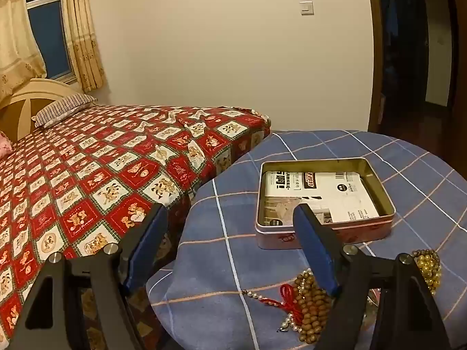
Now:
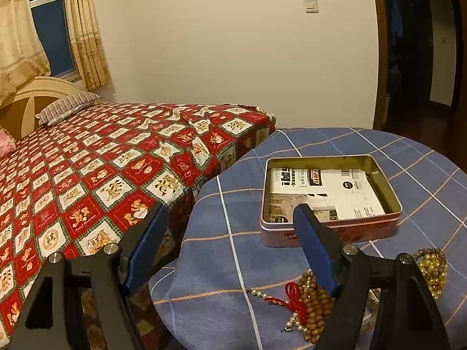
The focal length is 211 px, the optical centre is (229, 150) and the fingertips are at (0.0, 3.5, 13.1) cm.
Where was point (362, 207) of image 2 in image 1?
[356, 209]
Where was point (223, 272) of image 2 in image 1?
[220, 274]
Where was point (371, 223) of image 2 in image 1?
[365, 226]
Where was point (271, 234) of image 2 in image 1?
[266, 237]
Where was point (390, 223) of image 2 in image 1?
[384, 225]
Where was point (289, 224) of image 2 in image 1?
[284, 226]
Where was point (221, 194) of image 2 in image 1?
[217, 197]
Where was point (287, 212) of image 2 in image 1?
[282, 215]
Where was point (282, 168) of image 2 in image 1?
[277, 171]
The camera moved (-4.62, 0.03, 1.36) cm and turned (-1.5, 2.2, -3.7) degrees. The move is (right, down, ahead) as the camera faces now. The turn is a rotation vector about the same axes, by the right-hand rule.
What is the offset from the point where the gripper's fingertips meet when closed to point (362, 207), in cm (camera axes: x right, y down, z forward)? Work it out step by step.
In image 1: (356, 209)
Lens distortion: too large to triangulate
Depth ≈ 27.7 cm
Right of the camera ≈ 21.0 cm
Down from the camera ≈ 9.0 cm
From the fingertips = (right, down, depth) − fingertips = (21.0, 9.0, 27.7) − (0.0, 3.5, 13.1) = (21.0, 5.5, 14.6) cm
Between the fingers? no
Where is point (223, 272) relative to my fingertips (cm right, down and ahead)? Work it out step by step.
In image 1: (220, 274)
Lens distortion: too large to triangulate
Depth ≈ 22.4 cm
Right of the camera ≈ -0.7 cm
Down from the camera ≈ 14.7 cm
From the fingertips = (right, down, depth) − fingertips = (-0.7, 14.7, 22.4) − (0.0, 3.5, 13.1) = (-0.7, 11.2, 9.3) cm
Between the fingers? no
